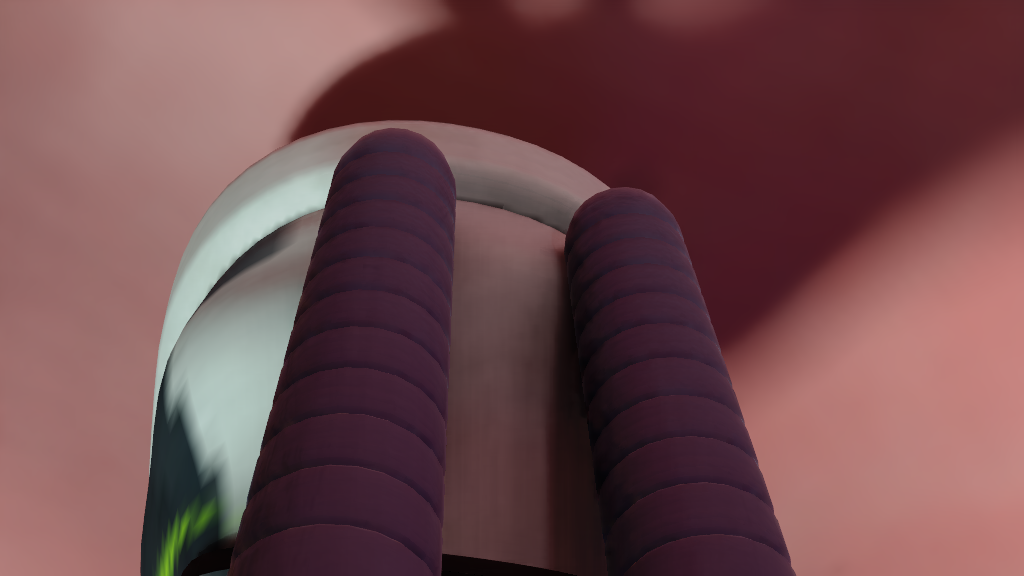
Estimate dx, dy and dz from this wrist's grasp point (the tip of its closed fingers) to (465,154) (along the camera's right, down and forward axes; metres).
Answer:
(-0.004, -0.015, 0.008)

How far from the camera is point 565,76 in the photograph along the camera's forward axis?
8.84 inches

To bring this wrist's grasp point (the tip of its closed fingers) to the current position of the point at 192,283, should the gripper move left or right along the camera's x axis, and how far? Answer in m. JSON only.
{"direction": "left", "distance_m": 0.049}

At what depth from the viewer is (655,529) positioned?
0.082m

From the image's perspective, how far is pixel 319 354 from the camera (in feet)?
0.278

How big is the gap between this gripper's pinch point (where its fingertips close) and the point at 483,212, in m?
0.005

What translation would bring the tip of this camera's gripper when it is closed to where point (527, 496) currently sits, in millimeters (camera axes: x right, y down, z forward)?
(5, 31, -38)

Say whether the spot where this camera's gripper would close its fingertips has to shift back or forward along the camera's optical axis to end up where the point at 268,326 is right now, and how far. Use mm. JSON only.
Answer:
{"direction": "back", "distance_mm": 24}

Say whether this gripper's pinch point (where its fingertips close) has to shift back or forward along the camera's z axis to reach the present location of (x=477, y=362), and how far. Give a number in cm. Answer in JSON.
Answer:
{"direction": "back", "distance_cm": 2.6}

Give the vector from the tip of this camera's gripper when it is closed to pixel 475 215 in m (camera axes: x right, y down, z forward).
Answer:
(-0.002, -0.004, -0.002)

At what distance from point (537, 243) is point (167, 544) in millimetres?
66

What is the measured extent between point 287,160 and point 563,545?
84 millimetres

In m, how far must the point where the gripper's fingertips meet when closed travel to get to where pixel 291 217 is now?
0.032

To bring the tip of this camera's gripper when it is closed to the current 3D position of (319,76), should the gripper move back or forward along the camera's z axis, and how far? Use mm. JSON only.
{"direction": "forward", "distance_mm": 77}

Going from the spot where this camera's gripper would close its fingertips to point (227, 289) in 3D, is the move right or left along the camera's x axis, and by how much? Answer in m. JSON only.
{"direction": "left", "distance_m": 0.038}

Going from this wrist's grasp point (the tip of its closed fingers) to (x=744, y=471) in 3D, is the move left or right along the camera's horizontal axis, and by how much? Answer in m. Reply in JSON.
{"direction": "right", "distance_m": 0.025}

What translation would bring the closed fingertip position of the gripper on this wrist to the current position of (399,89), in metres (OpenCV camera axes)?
(-0.024, -0.041, 0.080)

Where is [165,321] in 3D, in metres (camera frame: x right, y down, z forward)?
(-0.058, 0.006, 0.153)

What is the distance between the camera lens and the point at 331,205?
11.1cm

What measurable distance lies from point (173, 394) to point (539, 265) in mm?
53
